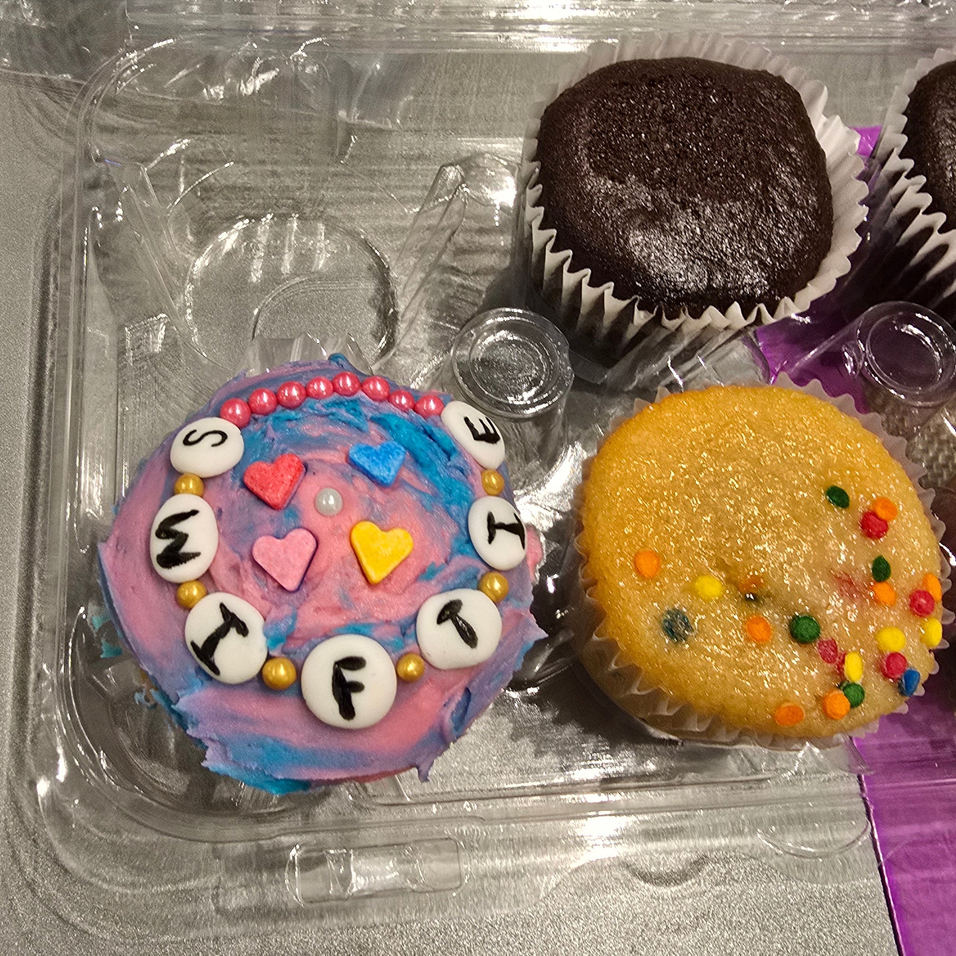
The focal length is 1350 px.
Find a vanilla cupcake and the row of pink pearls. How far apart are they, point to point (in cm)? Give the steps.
Vanilla cupcake: at (756, 567), depth ≈ 25.5 cm
Row of pink pearls: at (324, 391), depth ≈ 24.0 cm
Gap across the image ≈ 8.7 cm
Depth gap = 25.5 − 24.0 = 1.5 cm
Straight-line distance = √(gap across the image² + depth gap²) = √(8.7² + 1.5²) = 8.8 cm
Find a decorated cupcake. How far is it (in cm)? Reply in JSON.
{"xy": [325, 576], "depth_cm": 22.4}
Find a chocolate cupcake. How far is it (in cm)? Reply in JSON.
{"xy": [687, 191], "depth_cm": 28.1}
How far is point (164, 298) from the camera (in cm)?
29.6
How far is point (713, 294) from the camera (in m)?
0.279
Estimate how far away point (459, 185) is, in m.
0.319
